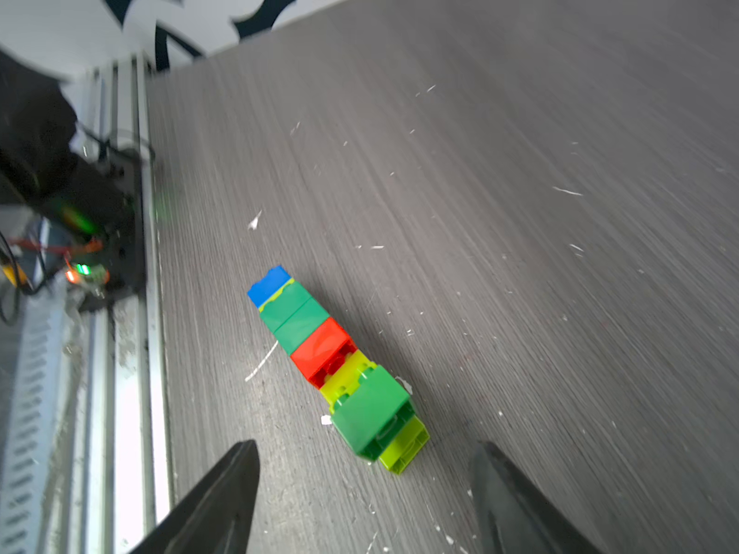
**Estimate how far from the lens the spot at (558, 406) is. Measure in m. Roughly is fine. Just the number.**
0.20

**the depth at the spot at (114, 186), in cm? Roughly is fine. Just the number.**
31

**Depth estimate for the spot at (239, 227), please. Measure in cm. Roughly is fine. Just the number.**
31

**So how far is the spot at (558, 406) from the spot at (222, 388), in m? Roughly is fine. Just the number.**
0.24

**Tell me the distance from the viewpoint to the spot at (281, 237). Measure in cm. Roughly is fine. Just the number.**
30

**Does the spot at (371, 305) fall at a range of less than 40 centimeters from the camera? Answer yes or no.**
Yes

